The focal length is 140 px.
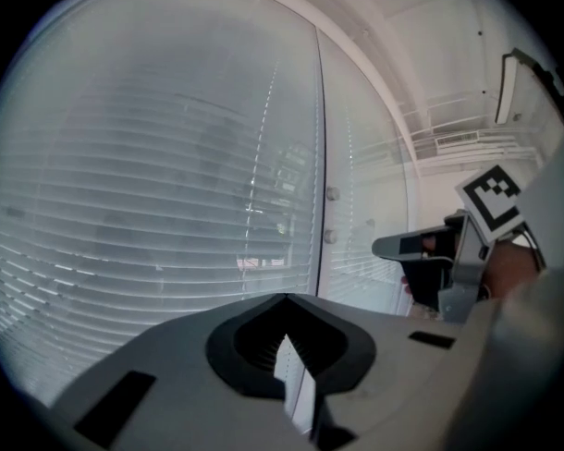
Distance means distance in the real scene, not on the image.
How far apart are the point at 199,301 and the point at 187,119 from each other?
0.300 meters

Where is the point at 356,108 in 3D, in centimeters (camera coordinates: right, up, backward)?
(36.3, 57.3, -51.1)

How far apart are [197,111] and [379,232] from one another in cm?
74.4

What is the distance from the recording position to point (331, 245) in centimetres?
35.8

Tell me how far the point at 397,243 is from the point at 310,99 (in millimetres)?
450

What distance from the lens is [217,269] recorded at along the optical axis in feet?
0.680

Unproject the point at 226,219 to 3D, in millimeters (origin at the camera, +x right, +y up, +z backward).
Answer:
(-89, 10, -217)

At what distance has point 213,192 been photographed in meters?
0.205

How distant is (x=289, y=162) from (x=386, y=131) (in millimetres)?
1073

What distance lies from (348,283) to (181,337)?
471 millimetres

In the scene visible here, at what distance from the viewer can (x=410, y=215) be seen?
106.3 centimetres

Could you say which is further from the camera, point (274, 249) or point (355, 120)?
point (355, 120)

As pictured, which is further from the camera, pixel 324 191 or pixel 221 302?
pixel 324 191

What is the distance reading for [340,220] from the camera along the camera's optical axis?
38.3 cm

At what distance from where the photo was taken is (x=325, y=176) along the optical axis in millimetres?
345

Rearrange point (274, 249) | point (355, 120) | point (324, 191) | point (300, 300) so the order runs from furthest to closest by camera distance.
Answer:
1. point (355, 120)
2. point (324, 191)
3. point (274, 249)
4. point (300, 300)

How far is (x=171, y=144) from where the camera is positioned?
0.165 metres

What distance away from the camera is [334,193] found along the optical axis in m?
0.357

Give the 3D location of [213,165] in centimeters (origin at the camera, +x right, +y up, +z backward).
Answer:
(-11.2, 9.7, -20.4)

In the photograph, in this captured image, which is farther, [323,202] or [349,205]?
[349,205]

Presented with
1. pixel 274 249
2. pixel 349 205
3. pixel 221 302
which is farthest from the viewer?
pixel 349 205

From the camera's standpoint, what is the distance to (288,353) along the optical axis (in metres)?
0.261

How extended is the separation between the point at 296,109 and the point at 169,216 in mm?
374
